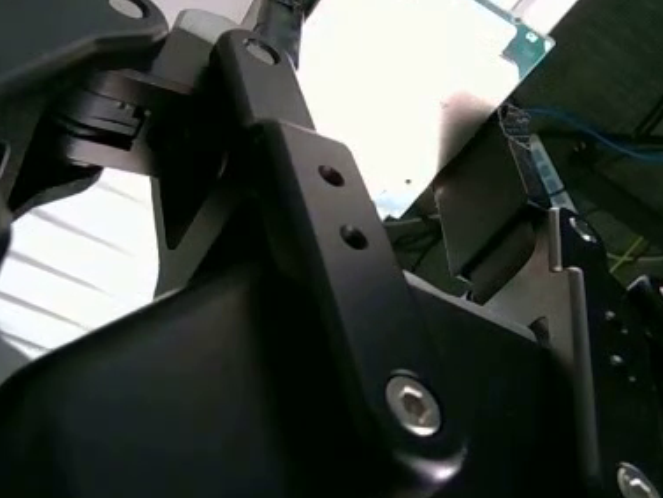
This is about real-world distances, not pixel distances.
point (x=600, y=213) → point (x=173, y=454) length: 147 cm
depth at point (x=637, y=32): 115 cm
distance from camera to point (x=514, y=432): 9 cm
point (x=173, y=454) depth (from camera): 6 cm
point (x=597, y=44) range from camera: 116 cm
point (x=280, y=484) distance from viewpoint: 7 cm
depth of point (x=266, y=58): 11 cm
